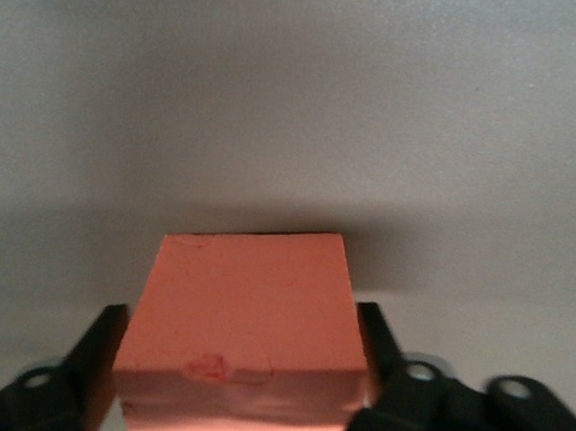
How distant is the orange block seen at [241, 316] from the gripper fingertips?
I estimate 1.3 inches.
